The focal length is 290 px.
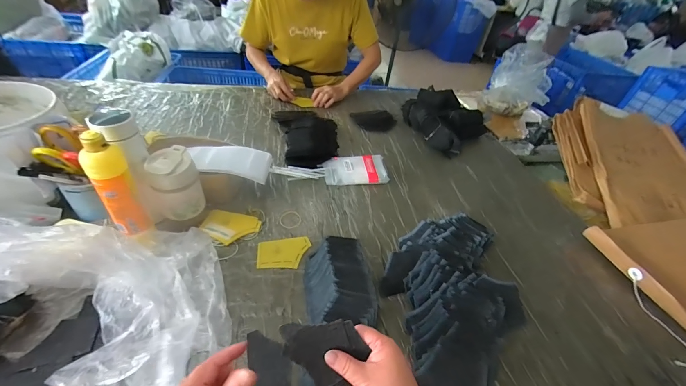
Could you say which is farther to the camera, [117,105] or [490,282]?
[117,105]

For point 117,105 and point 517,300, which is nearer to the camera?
point 517,300

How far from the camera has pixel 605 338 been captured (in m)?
0.51

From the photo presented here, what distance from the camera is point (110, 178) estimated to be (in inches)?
17.94

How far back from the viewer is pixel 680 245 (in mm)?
671

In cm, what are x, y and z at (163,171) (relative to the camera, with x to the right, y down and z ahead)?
(-30.8, -3.7, 50.2)

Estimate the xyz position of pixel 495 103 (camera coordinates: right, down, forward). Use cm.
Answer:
(58.8, -34.4, 112.7)

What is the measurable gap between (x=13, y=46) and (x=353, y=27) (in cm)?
210.8

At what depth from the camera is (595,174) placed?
2.630 ft

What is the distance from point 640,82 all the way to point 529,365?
253.5 centimetres

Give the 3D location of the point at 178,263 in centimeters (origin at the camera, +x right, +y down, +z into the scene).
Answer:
(-25.3, 10.8, 44.8)

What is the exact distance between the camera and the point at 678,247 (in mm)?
673

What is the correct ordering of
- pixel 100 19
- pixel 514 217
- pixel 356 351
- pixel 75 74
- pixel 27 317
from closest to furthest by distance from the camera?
pixel 356 351, pixel 27 317, pixel 514 217, pixel 75 74, pixel 100 19

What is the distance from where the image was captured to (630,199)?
74.6 centimetres

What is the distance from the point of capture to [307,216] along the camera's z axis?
0.66 metres

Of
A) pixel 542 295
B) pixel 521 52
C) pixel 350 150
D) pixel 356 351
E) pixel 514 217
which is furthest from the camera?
pixel 521 52

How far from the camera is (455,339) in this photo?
0.45 meters

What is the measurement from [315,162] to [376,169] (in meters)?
0.17

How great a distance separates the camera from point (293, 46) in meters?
1.09

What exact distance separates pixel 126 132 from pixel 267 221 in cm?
29.7

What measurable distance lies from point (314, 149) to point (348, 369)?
1.906ft

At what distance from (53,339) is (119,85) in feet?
3.05

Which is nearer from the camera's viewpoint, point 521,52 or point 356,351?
point 356,351
